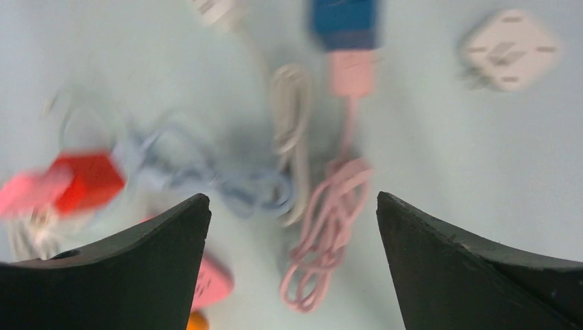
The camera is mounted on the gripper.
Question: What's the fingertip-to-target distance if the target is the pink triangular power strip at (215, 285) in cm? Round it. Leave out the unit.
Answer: 27

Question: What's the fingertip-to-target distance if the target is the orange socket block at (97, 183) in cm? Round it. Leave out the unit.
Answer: 32

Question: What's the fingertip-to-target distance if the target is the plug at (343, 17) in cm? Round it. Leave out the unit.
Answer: 17

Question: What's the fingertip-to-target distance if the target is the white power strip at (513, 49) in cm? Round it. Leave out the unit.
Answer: 28

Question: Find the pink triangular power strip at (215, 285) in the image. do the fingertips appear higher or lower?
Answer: higher

